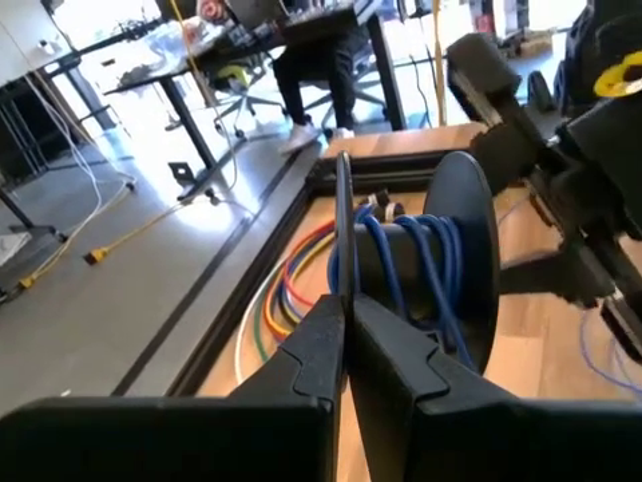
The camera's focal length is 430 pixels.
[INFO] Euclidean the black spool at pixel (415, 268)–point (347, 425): 10.9 inches.
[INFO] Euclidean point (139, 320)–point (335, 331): 84.7 inches.
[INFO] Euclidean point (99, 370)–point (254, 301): 64.0 inches.
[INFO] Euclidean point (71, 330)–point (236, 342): 79.9 inches.
